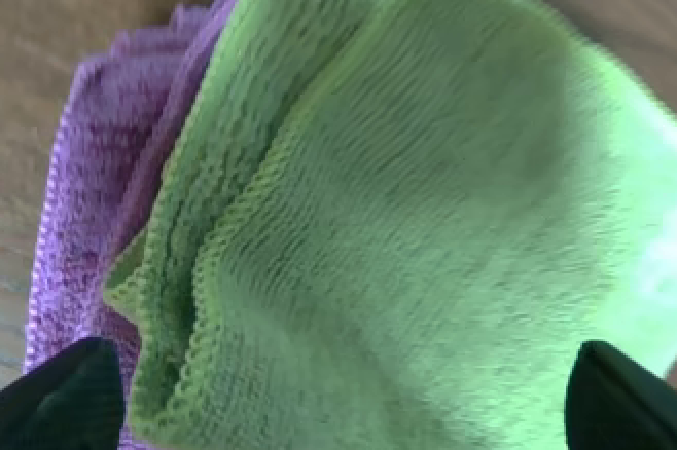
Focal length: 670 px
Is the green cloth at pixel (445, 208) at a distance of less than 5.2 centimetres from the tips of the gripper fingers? No
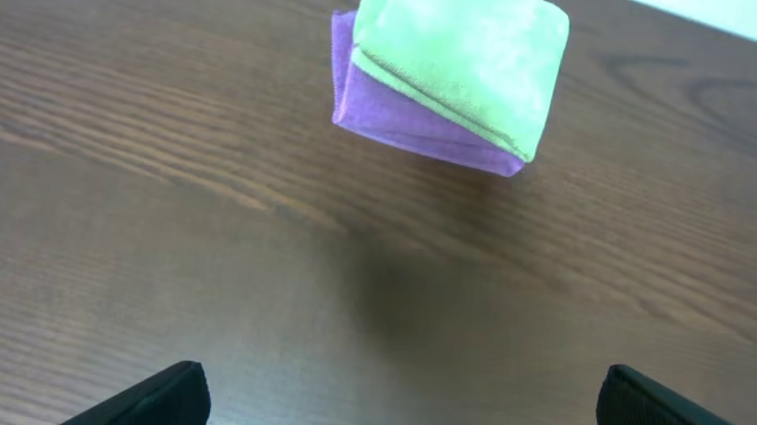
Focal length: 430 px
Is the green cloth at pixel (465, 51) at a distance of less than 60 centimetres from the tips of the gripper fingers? Yes
